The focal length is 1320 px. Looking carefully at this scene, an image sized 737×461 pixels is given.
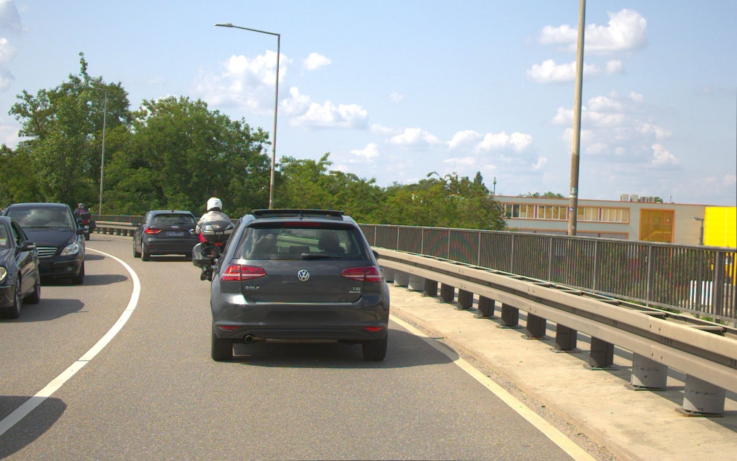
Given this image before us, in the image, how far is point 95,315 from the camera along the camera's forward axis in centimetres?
1841

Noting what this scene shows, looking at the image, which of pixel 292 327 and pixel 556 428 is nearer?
pixel 556 428

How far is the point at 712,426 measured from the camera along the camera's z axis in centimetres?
892

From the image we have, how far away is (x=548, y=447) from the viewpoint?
861 cm

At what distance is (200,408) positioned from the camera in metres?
10.1

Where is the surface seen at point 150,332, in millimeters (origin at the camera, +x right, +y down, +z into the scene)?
(-2626, 1295, 16022)

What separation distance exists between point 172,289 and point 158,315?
5576 millimetres

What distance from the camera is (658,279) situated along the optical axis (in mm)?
18796

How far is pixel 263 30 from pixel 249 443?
44815mm

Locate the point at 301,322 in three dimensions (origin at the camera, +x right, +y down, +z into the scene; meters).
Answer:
(-0.58, 0.86, 11.71)

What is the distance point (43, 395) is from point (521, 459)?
4371 mm

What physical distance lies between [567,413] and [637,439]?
4.13 ft

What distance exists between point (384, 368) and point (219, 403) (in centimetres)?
235

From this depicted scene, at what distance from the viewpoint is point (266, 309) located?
1171 cm

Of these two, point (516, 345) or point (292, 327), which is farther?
point (516, 345)

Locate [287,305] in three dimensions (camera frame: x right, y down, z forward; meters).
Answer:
(-0.70, 0.70, 11.73)

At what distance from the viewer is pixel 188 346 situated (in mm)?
14456

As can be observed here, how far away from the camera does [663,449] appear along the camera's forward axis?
26.5ft

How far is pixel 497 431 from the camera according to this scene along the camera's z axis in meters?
9.19

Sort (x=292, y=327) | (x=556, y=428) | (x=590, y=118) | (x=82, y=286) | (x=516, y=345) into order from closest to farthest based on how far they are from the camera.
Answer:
(x=556, y=428), (x=292, y=327), (x=516, y=345), (x=590, y=118), (x=82, y=286)

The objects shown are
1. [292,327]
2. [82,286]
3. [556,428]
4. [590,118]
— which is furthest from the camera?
[82,286]

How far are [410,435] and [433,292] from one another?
13.0m

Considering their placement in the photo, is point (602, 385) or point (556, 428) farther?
point (602, 385)
